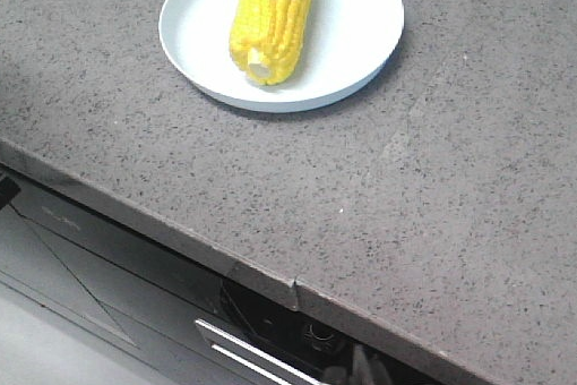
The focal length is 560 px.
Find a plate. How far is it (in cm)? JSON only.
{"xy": [353, 32], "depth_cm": 44.1}
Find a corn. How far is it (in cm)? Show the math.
Location: (267, 28)
Endpoints: (230, 31), (303, 44)
Size in the image = √((303 - 230)² + (44 - 31)²) = 74 px
True size ≈ 5.0 cm
Distance = focal length · true size / size in the image = 560 · 5.0 / 74 = 37.8 cm
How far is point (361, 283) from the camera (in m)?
0.334
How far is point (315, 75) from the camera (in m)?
0.419
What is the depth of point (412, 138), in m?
0.391
